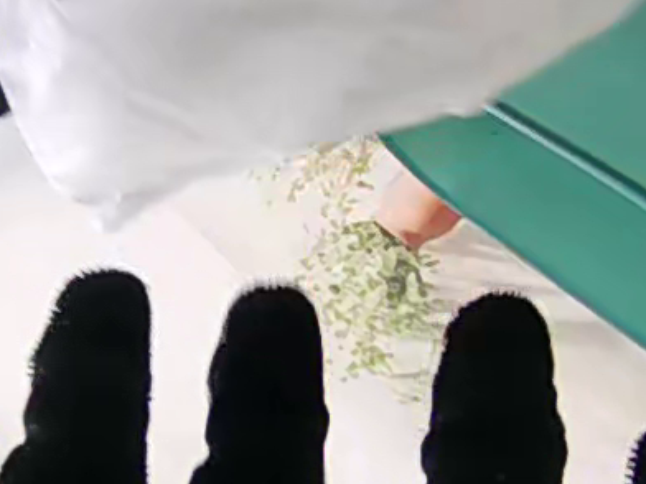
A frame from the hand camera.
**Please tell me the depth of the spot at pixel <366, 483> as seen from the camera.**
681 mm

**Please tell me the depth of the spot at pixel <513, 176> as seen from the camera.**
431 mm

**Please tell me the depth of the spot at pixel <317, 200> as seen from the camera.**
814 mm

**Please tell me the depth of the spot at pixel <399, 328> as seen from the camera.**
729 mm

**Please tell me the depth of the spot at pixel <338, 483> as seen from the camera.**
690 mm

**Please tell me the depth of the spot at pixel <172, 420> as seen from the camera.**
770 mm

